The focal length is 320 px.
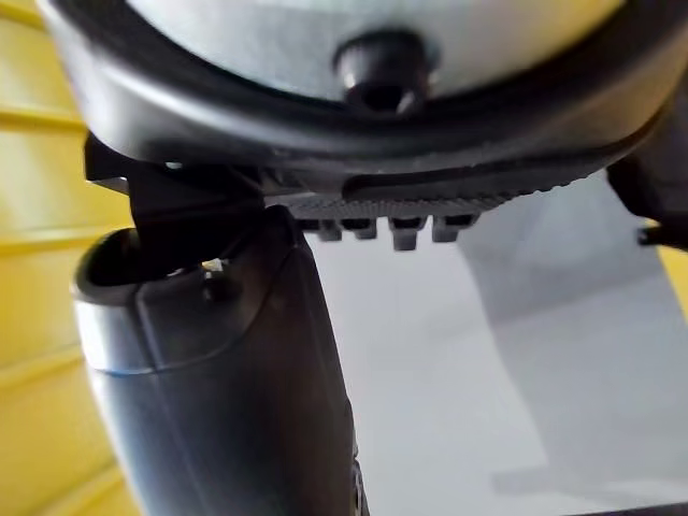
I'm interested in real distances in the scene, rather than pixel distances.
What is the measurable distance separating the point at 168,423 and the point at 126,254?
3.5cm

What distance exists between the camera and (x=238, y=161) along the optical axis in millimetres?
61

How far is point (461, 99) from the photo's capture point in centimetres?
5.5

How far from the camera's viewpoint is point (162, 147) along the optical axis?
6.1cm

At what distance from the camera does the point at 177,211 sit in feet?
0.22

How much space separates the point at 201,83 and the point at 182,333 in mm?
40

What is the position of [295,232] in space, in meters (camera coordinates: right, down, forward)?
(-0.013, -0.007, 0.073)

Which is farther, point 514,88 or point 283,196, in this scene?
point 283,196

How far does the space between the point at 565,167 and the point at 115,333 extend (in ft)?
0.28

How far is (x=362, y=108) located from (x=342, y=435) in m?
0.07

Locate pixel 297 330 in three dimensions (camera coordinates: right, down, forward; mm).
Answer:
(-12, 15, 70)

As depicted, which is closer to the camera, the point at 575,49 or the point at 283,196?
the point at 575,49

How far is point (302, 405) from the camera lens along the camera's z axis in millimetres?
69

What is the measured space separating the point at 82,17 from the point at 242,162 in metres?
0.03

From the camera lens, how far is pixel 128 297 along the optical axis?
0.169 ft

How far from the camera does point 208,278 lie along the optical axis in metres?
0.06

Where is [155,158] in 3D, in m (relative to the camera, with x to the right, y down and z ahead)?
(-0.039, -0.021, 0.064)

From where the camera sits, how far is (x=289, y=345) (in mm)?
67

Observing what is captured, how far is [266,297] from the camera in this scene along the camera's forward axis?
2.48 inches

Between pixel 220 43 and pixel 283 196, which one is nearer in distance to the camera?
pixel 220 43

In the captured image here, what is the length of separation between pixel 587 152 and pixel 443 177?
0.03 meters
